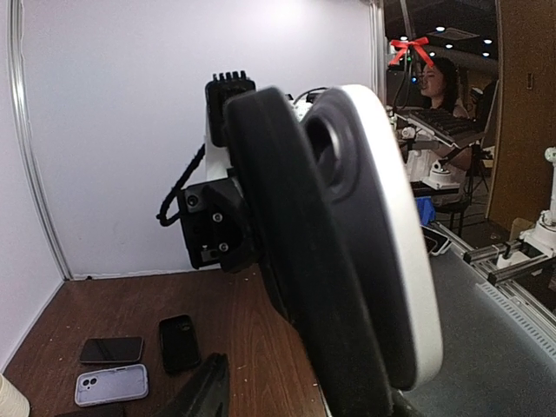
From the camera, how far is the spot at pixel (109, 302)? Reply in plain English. The image puts the spot at pixel (109, 302) at a depth of 65.0 cm.
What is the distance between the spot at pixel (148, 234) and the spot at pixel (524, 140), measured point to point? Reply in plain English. The spot at pixel (148, 234) and the spot at pixel (524, 140) sit about 294.8 cm from each other.
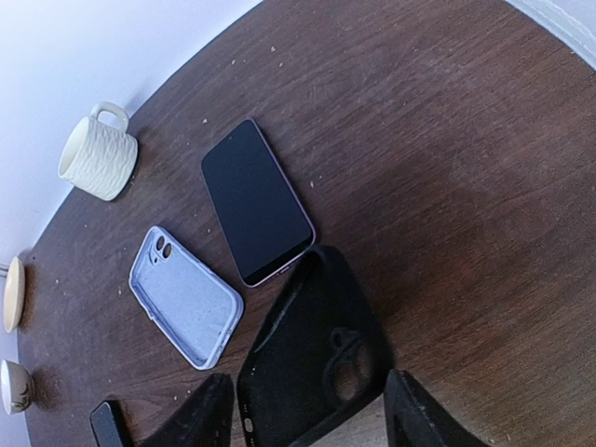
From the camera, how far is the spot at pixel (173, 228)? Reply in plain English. The image puts the spot at pixel (173, 228) at a depth of 30.7 cm.
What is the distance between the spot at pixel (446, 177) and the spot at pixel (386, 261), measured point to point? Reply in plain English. The spot at pixel (446, 177) and the spot at pixel (386, 261) sit about 6.9 cm from each other.
